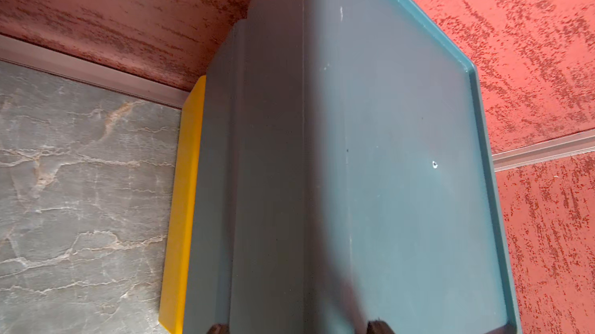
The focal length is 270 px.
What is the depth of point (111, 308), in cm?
23.0
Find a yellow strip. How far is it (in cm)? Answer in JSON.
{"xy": [188, 149], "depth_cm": 24.2}
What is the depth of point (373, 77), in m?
0.130
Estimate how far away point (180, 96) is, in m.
0.315
